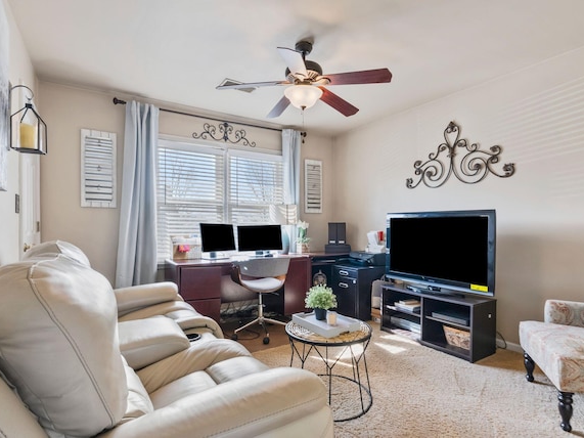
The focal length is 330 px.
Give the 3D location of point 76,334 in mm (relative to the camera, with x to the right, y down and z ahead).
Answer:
(-496, 264, 743)

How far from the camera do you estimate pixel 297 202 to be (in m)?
4.52

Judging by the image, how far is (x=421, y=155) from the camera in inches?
146

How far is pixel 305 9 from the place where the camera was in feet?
6.77

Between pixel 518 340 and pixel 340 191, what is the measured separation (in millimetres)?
2760

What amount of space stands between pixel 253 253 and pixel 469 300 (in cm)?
245

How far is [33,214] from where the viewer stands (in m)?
2.65

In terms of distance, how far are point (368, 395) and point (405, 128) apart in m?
2.94

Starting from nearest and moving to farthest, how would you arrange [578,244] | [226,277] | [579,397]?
[579,397], [578,244], [226,277]

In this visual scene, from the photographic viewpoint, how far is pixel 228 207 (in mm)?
4159

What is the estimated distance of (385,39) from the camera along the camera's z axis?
2411mm

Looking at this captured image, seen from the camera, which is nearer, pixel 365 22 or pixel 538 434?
pixel 538 434

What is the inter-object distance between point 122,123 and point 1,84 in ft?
6.67

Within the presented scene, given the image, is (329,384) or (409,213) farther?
(409,213)

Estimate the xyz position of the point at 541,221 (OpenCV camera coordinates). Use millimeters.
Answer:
(2111, 21, 2829)

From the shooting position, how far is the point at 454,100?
3.40m

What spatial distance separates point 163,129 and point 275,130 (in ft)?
4.87

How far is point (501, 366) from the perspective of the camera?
265 cm

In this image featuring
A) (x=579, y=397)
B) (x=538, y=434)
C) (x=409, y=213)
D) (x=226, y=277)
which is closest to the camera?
(x=538, y=434)

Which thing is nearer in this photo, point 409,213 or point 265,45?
point 265,45

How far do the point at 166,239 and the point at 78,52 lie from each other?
1.96 meters

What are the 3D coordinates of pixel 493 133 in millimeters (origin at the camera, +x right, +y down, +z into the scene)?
(1875, -797, 3103)

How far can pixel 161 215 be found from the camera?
3.72m
